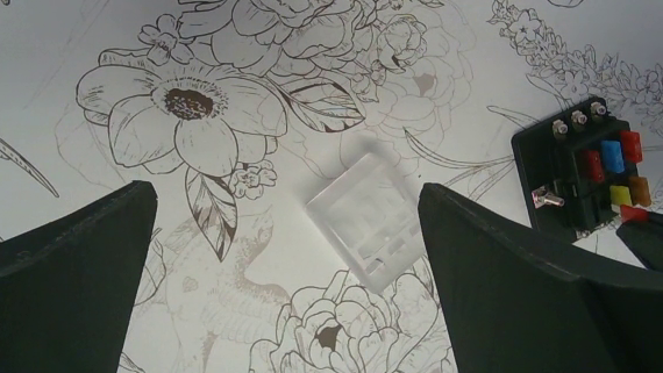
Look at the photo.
Please estimate the fingertips' distance from the yellow fuse @ x=620, y=193.
[1] 23.7 cm
[2] 118.2 cm
[3] 69.2 cm
[4] 40.5 cm
-> 1
Is the red fuse @ x=631, y=137 located at the right of the gripper, in this picture?
[1] Yes
[2] No
-> 1
Does the TCP fall short of the red fuse @ x=631, y=137 after 18 cm along its heading?
[1] Yes
[2] No
-> 2
